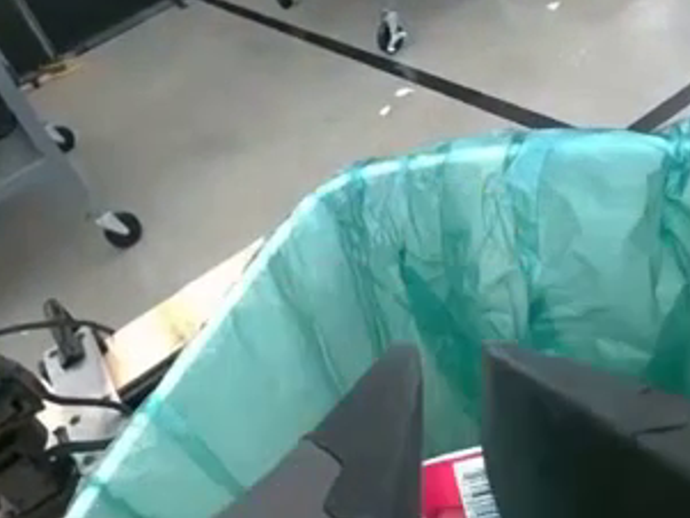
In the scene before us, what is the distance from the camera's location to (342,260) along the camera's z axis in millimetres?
265

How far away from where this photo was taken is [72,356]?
713mm

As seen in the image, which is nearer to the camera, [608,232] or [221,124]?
[608,232]

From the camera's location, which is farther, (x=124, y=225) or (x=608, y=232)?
(x=124, y=225)

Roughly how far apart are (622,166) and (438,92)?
2.419 meters

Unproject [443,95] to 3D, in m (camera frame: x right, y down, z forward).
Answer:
(0.343, -0.566, 2.546)

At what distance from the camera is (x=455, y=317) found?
26.6cm

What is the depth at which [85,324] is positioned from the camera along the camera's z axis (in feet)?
2.466

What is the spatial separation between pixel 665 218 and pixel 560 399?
143mm

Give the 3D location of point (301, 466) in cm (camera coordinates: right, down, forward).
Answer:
(-0.4, 2.0, 7.1)

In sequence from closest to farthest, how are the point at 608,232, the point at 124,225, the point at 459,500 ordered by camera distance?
1. the point at 608,232
2. the point at 459,500
3. the point at 124,225

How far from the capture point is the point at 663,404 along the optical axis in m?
0.070

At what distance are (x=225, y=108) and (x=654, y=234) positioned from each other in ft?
9.756

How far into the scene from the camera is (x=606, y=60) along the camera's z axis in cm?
236.7

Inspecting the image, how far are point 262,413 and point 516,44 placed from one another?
104.03 inches

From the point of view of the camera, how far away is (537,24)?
8.938 feet

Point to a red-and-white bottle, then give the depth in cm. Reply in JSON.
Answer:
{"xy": [455, 512], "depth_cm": 25.6}

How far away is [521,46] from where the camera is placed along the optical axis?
2.628m
